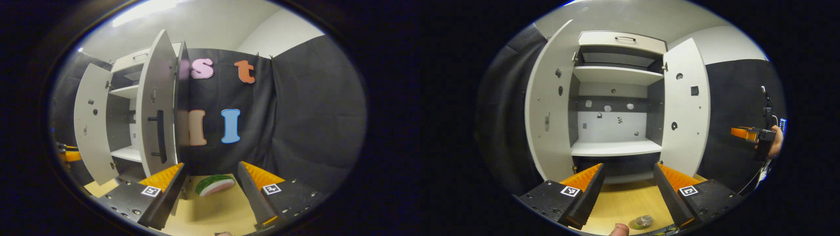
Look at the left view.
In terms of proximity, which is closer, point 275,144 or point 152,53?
point 152,53

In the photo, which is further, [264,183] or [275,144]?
[275,144]

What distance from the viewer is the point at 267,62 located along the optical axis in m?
0.834

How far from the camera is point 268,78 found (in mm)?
824

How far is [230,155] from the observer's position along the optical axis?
840mm

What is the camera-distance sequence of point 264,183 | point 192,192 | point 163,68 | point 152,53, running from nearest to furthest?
point 264,183
point 152,53
point 163,68
point 192,192

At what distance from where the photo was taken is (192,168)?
81.2cm

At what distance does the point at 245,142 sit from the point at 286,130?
14.99 inches

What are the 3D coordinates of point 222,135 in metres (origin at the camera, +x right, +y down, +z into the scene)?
(0.100, 0.141, 0.825)

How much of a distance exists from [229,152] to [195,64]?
2.966 feet

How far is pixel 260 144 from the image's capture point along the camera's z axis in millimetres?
856

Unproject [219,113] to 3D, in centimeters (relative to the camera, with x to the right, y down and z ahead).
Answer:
(7.2, -6.0, 81.2)

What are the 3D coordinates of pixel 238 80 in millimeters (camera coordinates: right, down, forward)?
(235, -388, 813)

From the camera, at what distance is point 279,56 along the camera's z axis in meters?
0.715

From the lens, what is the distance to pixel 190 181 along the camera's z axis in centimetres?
70.9

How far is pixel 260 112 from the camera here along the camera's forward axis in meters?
0.824

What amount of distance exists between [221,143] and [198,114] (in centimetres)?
32.1

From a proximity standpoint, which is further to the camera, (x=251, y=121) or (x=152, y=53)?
(x=251, y=121)

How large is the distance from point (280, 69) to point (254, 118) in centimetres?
62.4

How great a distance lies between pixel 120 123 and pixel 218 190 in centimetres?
89.4

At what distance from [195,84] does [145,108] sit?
2.090 feet

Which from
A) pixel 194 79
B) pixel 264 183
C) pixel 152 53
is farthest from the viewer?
pixel 194 79

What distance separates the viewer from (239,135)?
32.97 inches
